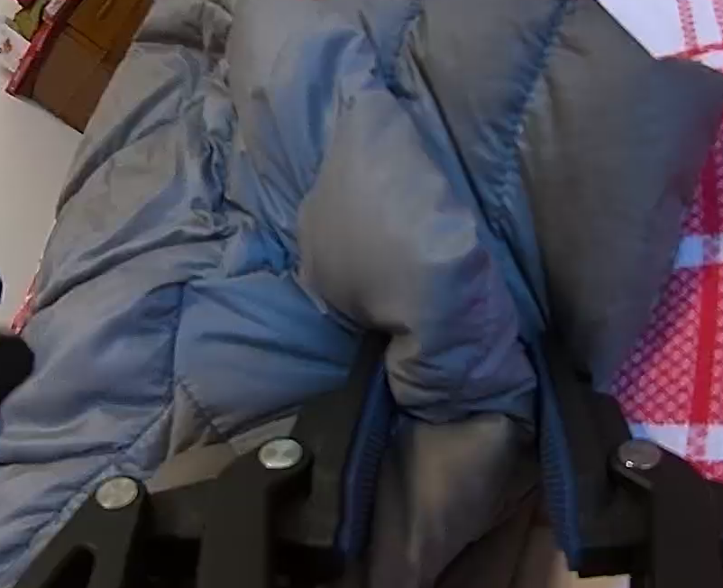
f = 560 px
Q1. Depth reading at the surface at (578, 507)? Tell me briefly.
A1. Approximately 0.071 m.

Q2. Find the real distance, not the image one, between the surface at (464, 303) and the surface at (578, 507). Tell me briefly.
A2. About 0.041 m apart.

Q3. how far between the surface at (663, 509) and the surface at (7, 278)
Tell me briefly.
A3. Roughly 2.170 m.

Q4. Is the surface at (7, 278) more than 4 m from where the picture was taken?
A4. no

